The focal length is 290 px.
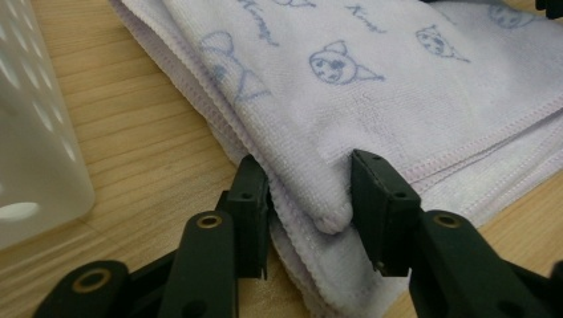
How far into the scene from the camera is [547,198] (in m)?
0.13

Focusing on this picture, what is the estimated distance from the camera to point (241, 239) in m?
0.07

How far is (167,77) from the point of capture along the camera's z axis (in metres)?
0.13

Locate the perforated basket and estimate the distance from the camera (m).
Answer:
(33,133), 0.061 m

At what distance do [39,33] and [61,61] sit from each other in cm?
1.4

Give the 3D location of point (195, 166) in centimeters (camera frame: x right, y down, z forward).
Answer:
(-3.3, 0.3, 11.2)

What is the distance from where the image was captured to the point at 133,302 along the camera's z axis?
0.186 feet

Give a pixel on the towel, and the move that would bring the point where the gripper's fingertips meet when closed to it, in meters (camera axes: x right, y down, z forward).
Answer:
(372,80), offset (0.023, -0.036, -0.010)

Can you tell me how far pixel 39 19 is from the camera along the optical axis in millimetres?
132

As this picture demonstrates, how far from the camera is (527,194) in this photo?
12.9cm

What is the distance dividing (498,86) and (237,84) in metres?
0.12

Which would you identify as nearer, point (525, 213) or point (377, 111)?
point (377, 111)

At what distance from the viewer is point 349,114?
9.7cm

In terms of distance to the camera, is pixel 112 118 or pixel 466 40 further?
pixel 466 40

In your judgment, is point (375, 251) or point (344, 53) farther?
point (344, 53)

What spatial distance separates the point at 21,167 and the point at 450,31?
0.17 m

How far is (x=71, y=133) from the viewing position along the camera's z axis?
0.10 meters

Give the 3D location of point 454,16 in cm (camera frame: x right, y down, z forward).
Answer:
(9.6, -8.0, 15.9)

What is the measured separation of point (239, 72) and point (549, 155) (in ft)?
0.45
